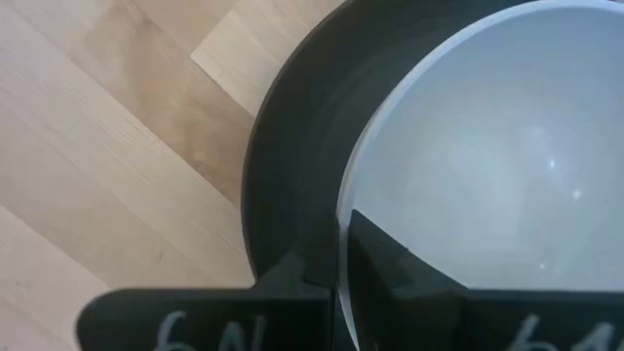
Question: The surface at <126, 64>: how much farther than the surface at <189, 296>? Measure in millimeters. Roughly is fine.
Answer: 148 millimeters

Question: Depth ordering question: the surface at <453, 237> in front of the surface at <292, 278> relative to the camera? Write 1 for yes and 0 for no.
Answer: 0

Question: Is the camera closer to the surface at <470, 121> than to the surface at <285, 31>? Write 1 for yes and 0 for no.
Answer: 1

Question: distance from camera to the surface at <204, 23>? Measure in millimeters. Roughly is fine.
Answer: 184 millimeters

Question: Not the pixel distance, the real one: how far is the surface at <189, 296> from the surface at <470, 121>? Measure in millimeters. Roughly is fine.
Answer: 130 millimeters

